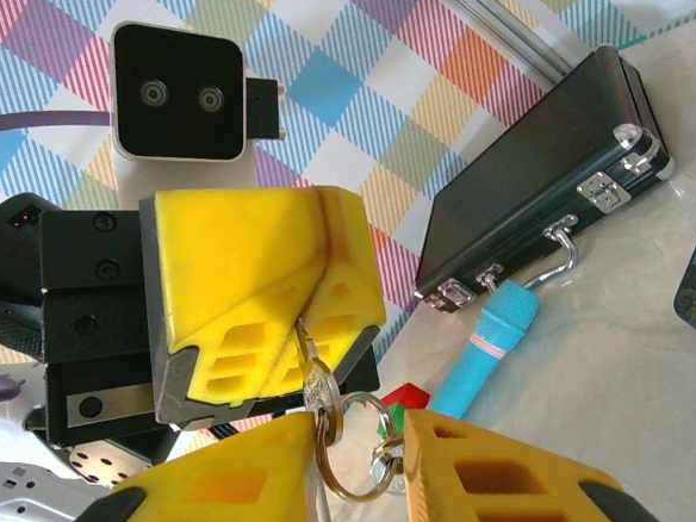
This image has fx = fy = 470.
greater camera distance (the spot at pixel [555, 12], the key located at [317, 389]) ... spot at pixel [555, 12]
real distance the key located at [317, 389] to the spot at pixel [289, 437] (cm) ... 1.4
more distant: the spot at pixel [289, 437] or the spot at pixel [448, 249] ... spot at pixel [448, 249]
closer to camera (the spot at pixel [241, 212] vs the spot at pixel [370, 5]) ... spot at pixel [241, 212]
